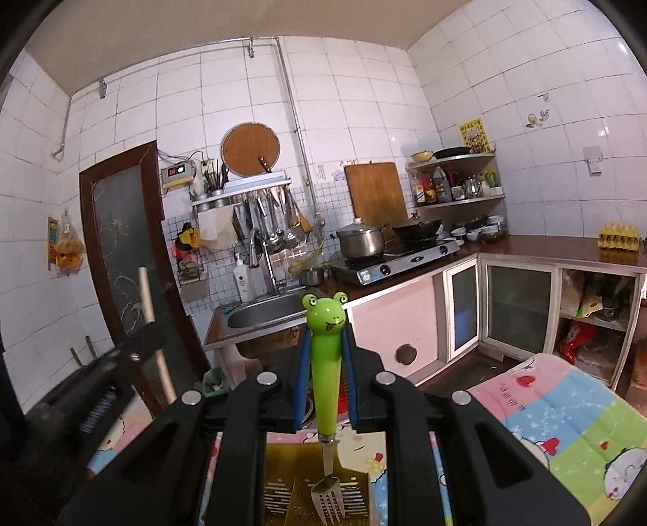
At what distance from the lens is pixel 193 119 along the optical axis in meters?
1.238

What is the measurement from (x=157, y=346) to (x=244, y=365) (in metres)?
1.042

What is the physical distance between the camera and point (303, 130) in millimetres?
1490

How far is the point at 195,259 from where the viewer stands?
1.221m

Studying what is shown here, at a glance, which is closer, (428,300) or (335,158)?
(428,300)

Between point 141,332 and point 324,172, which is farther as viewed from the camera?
point 324,172

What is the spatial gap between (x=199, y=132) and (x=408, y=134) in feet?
5.220

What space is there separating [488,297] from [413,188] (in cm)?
99.4

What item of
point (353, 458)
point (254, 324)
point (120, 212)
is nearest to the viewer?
point (353, 458)

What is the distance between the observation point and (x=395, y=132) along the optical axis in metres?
1.734

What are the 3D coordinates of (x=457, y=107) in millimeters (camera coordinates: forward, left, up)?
(1576, -1128, 1340)

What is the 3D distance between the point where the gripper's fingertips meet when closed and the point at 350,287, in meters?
1.093

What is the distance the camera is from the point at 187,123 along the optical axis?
48.38 inches

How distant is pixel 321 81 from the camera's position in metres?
1.494

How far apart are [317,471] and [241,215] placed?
1362 millimetres

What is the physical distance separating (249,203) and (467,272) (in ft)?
4.379

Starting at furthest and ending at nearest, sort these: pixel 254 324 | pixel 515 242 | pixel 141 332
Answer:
pixel 515 242 → pixel 254 324 → pixel 141 332

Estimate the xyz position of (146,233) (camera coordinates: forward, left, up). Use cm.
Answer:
(123.2, 108.2, 19.5)

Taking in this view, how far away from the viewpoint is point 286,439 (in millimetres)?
350

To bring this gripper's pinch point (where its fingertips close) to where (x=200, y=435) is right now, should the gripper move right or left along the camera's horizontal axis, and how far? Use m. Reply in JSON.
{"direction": "left", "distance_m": 0.037}

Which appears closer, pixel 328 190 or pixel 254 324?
pixel 254 324

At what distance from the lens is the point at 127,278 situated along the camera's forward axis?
1.212 metres

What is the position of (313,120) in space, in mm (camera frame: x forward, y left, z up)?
(1506, 72, 993)

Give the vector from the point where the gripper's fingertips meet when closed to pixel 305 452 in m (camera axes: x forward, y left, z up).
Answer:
(0.046, 0.018, -0.129)

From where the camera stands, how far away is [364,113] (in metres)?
1.630

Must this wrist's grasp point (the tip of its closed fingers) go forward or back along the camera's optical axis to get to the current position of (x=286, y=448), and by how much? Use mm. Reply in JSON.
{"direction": "forward", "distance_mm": 50}

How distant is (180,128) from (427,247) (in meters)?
1.682
